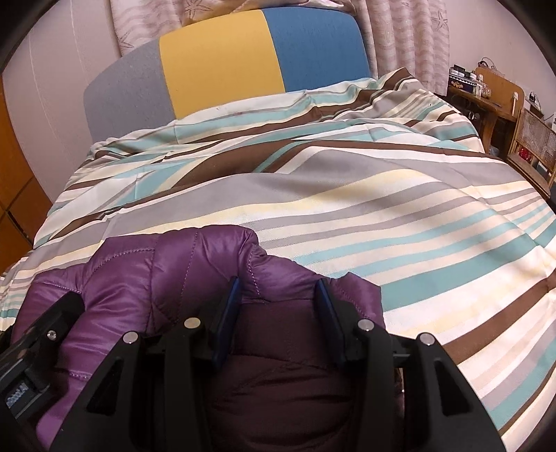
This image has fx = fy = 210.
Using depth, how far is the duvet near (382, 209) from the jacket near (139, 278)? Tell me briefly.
It comes to 16.5 cm.
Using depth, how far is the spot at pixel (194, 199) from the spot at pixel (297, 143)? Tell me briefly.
It comes to 11.6 cm.
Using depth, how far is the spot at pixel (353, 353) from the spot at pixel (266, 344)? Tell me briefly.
It comes to 4.2 cm.
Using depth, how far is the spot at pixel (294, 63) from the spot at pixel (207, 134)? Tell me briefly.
It comes to 39.1 cm.
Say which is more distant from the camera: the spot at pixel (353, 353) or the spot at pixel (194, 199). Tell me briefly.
The spot at pixel (194, 199) is further away.
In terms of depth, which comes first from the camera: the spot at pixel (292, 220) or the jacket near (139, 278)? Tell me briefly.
It's the jacket near (139, 278).
